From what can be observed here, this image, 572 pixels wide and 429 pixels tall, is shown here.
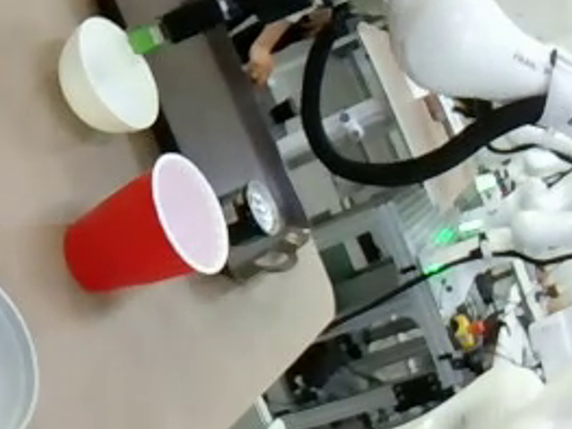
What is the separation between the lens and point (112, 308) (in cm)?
63.6

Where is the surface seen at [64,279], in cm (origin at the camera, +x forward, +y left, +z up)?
(59.0, 17.1, -5.1)

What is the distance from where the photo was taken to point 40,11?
0.66m

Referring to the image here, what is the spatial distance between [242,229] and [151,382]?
0.23 meters

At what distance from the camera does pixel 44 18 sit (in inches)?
26.36

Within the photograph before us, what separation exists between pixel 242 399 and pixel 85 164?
294 mm

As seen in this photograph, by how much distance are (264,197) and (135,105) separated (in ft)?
0.84

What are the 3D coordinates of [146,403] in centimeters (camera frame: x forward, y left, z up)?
(63.9, 11.5, -16.0)

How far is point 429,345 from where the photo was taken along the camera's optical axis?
234.5cm

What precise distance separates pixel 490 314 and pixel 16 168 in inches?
86.13

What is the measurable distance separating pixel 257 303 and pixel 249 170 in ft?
0.58

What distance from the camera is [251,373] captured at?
2.701 ft

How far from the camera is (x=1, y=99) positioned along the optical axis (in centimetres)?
58.0

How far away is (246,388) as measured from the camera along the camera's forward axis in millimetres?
803

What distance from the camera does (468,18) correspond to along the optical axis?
1.766ft

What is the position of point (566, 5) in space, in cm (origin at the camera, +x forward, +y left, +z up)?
(394.7, -152.1, 110.7)

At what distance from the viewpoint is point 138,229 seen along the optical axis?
1.840 feet
